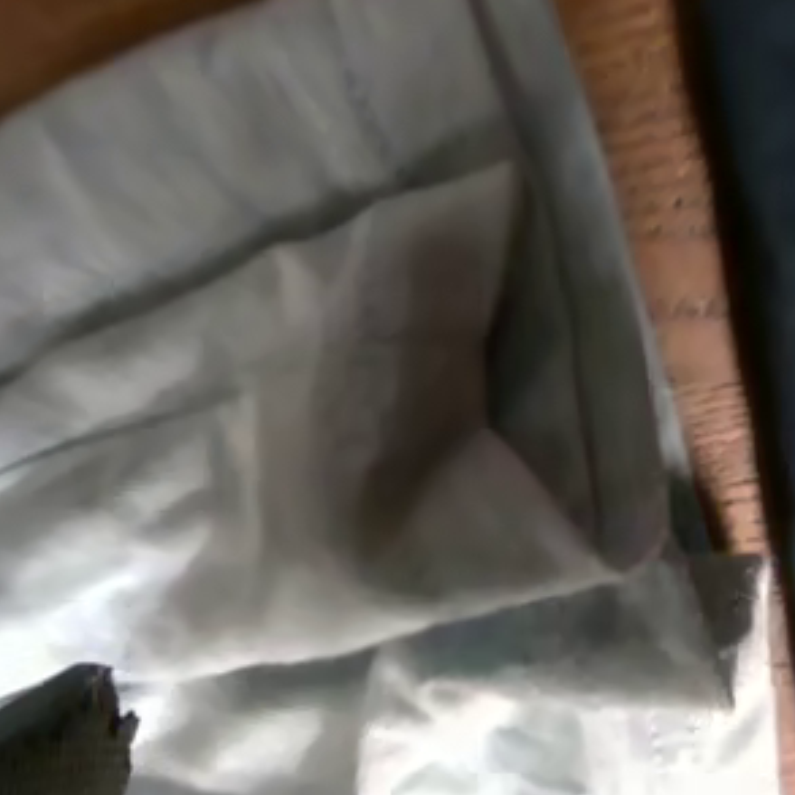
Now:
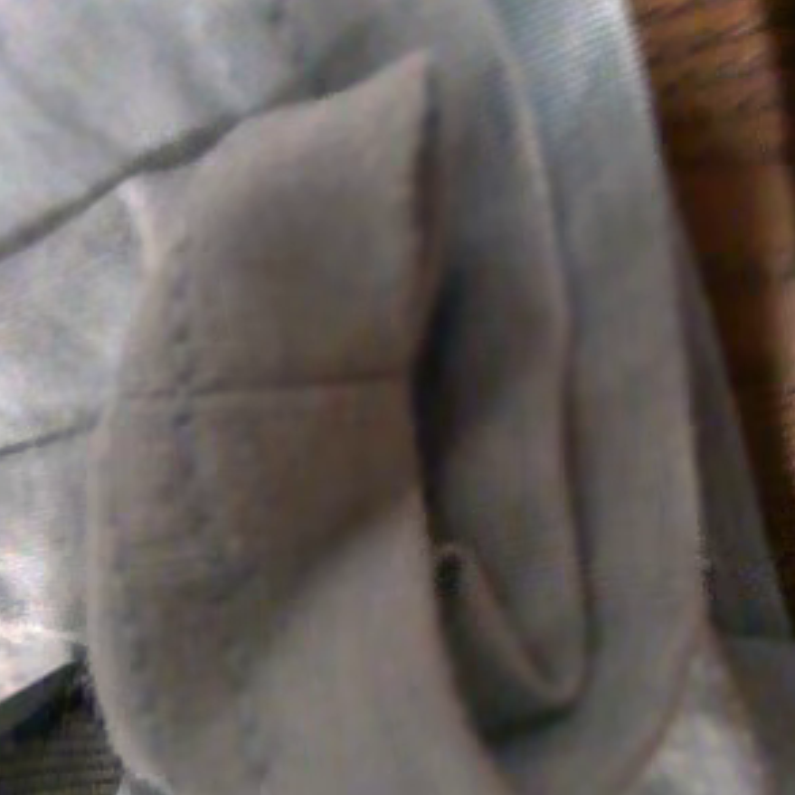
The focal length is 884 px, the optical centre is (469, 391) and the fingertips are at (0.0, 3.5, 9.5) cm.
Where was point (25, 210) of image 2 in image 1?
[202, 260]
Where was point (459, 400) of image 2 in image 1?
[507, 375]
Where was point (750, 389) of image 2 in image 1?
[678, 387]
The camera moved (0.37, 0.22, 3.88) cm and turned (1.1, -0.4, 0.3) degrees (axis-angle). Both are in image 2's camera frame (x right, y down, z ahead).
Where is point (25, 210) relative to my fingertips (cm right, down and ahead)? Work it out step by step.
Match in image 1: (202, 260)
Lens distortion: small
With the camera's turn undone = (202, 260) rotated by (-1.1, 0.4, -0.3) degrees = (209, 279)
Shift in x = 209 − 25 = 184 px
Pixels from centre = 209 − 469 = -260 px
Depth = (focal length × move right − pixels from centre × move ahead) / shift = (884 × 0.37 − (-260) × 3.88) / 184 = (327.08 − (-1008.8)) / 184 = 1335.88 / 184 = 7.3 cm
Right of the camera = (x − centre x) × depth / focal length = (25 − 469) × 7.3 / 884 = -3.7 cm
Down from the camera = (y − centre y) × depth / focal length = (210 − 391) × 7.3 / 884 = -1.5 cm
Offset = (right, down, depth) − fingertips = (-3.7, -1.5, 7.3) − (0.0, 3.5, 9.5) = (-3.7, -5.0, -2.2) cm
If I closed now, would that point be between the fingertips? no
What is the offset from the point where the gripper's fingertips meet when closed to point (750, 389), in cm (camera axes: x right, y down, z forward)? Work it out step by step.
Match in image 1: (678, 387)
Lens distortion: small
With the camera's turn undone = (678, 387) rotated by (-1.1, 0.4, -0.3) degrees = (685, 403)
Shift in x = 685 − 750 = -65 px
Pixels from centre = 685 − 469 = 216 px
Depth = (focal length × move right − pixels from centre × move ahead) / shift = (884 × 0.37 − 216 × 3.88) / (-65) = (327.08 − 838.08) / (-65) = -511 / (-65) = 7.9 cm
Right of the camera = (x − centre x) × depth / focal length = (750 − 469) × 7.9 / 884 = 2.5 cm
Down from the camera = (y − centre y) × depth / focal length = (389 − 391) × 7.9 / 884 = 0.0 cm
Offset = (right, down, depth) − fingertips = (2.5, 0.0, 7.9) − (0.0, 3.5, 9.5) = (2.5, -3.5, -1.6) cm
If I closed now, would that point be between the fingertips? no
